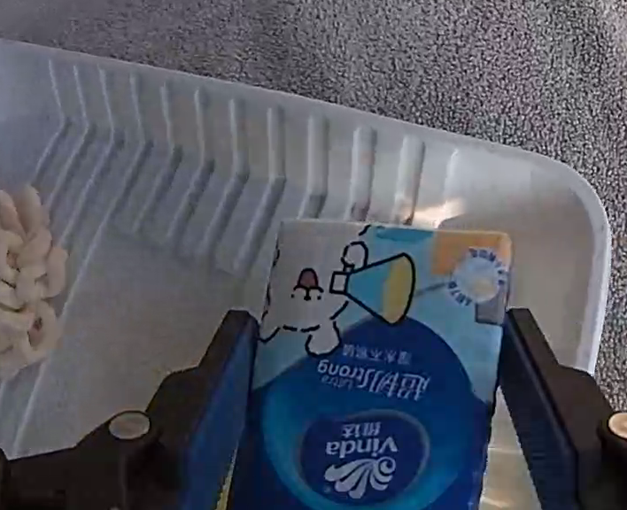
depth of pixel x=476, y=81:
20.1 cm
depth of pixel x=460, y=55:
20.7 cm
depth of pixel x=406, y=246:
11.2 cm
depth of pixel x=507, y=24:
20.9 cm
